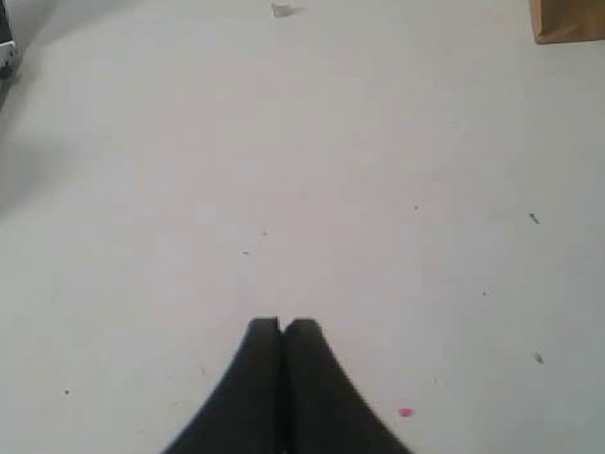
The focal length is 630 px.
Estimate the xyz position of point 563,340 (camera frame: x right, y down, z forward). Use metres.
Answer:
(0.087, 0.037, 0.219)

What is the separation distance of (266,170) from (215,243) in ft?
0.170

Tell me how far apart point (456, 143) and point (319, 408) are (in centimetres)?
23.6

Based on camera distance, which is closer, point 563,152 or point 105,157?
point 563,152

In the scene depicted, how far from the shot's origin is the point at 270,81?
0.375 meters

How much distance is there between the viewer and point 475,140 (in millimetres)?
300

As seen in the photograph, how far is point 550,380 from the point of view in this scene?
0.689ft

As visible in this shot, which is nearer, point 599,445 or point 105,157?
point 599,445

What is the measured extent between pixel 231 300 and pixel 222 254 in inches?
1.09

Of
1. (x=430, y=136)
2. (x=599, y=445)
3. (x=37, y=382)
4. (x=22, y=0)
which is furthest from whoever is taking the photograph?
(x=22, y=0)

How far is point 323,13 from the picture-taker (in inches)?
16.85

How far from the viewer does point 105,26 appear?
1.602 ft

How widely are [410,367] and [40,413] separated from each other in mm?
137

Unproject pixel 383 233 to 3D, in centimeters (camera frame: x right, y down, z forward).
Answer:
(3.4, 0.3, 26.8)

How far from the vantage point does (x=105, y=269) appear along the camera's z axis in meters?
0.285

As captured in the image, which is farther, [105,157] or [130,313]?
[105,157]

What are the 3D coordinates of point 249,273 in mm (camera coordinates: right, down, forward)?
(-22, 19, 267)

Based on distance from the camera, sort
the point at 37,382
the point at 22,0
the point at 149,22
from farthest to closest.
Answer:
the point at 22,0 → the point at 149,22 → the point at 37,382

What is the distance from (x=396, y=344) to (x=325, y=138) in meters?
0.130

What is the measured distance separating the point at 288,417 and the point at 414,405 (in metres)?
0.131

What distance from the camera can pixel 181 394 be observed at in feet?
0.758

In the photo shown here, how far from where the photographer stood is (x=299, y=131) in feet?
1.092

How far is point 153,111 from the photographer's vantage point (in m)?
0.378
